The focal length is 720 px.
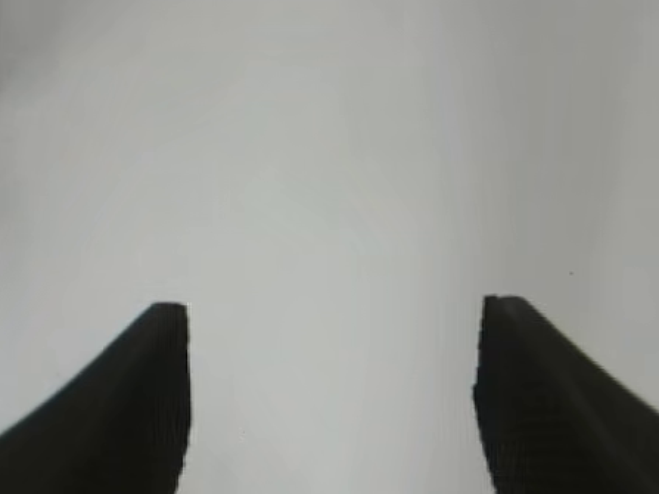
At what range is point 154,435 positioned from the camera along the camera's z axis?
10.2cm

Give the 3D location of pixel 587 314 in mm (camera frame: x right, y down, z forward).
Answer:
(123, 32, 347)

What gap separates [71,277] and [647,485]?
33.2 centimetres

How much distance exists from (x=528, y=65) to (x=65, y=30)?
217mm

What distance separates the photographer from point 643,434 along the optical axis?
0.080 metres

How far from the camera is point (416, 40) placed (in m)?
0.329

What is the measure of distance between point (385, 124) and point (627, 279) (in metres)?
0.136

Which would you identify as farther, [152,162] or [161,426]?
[152,162]

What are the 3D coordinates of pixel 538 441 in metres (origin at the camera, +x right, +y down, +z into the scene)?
(0.026, 0.024, 0.092)

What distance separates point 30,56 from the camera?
1.125 ft

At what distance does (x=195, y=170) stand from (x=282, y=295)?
7.4cm

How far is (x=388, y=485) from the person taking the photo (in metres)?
0.372

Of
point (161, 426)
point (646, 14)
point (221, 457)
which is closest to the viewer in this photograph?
point (161, 426)

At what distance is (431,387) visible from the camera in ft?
1.181

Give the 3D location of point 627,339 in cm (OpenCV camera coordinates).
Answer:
(14.2, 4.4, 34.8)

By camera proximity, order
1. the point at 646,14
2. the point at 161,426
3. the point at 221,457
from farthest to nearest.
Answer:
the point at 221,457 → the point at 646,14 → the point at 161,426

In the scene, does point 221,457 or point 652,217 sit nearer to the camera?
point 652,217

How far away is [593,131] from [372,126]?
102 mm

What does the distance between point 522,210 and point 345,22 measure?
0.396 ft

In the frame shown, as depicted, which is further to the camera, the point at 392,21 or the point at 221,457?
the point at 221,457

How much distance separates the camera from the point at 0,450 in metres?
0.079

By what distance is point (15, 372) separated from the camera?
375 mm

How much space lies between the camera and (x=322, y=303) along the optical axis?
356mm
